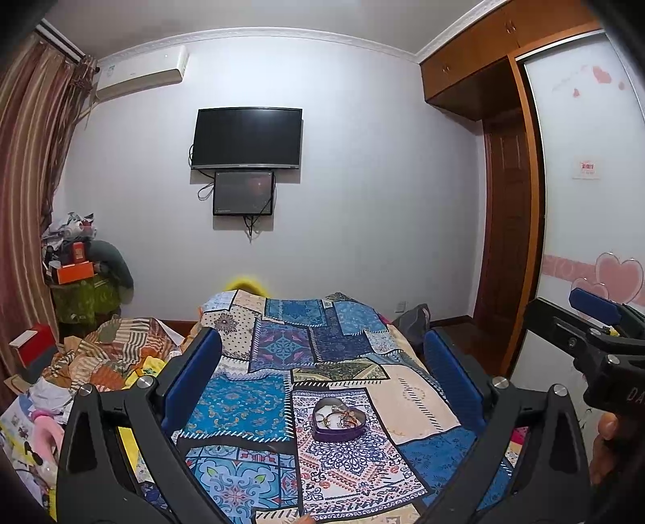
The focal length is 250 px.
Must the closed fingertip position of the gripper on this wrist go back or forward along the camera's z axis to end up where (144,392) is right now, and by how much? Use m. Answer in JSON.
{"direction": "back", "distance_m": 0.069}

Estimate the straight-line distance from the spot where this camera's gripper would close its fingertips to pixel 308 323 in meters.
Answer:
0.874

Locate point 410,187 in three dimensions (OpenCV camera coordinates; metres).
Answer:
(0.686, -0.568, 1.806)

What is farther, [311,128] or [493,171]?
[493,171]

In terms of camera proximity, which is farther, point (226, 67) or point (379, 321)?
point (226, 67)

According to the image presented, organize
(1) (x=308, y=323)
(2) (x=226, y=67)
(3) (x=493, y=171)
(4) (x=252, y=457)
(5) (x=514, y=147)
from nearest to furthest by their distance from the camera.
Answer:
(4) (x=252, y=457) < (1) (x=308, y=323) < (2) (x=226, y=67) < (5) (x=514, y=147) < (3) (x=493, y=171)

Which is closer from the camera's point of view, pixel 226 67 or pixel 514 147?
pixel 226 67

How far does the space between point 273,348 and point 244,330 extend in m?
0.125

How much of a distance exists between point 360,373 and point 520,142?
83.49 inches

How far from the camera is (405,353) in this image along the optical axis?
2.554ft

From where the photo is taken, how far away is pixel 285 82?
1.470 metres

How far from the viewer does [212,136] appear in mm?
1365

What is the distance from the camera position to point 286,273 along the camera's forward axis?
1706 mm

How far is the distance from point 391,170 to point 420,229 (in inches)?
20.81

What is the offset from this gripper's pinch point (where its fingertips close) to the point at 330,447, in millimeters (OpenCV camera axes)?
(13, 283, 201)

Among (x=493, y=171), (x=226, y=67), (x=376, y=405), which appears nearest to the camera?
(x=376, y=405)

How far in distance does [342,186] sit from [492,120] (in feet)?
5.343

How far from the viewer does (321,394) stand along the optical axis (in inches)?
19.06

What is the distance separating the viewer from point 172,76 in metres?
1.200

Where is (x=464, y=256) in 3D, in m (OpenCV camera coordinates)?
(1.306, -0.028, 2.035)

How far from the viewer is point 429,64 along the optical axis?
149.9 centimetres

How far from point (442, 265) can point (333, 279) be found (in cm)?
98.7

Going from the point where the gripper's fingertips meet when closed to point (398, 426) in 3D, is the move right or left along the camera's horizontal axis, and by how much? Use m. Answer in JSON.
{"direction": "right", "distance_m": 0.146}

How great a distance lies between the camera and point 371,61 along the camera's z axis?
155.9cm

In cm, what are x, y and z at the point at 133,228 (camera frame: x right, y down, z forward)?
(-137.7, -22.6, 139.9)

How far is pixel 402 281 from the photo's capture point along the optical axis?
192.5 cm

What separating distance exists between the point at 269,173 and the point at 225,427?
1.445 metres
